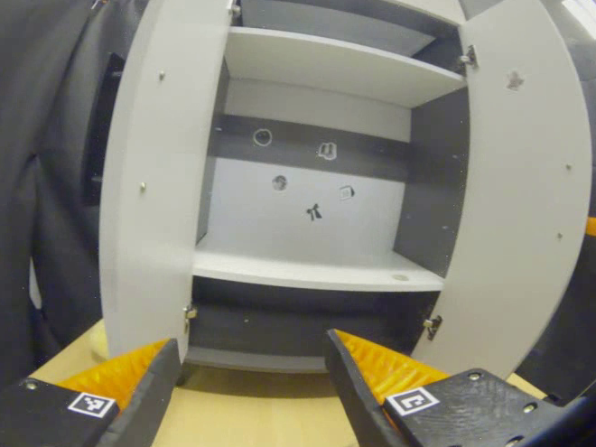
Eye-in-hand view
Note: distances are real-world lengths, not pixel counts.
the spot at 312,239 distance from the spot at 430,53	644mm
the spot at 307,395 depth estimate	601mm
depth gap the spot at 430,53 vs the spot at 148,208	351mm
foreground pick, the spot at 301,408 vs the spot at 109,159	the spot at 109,159
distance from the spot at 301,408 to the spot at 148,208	627mm
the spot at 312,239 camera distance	748mm
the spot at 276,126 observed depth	686mm
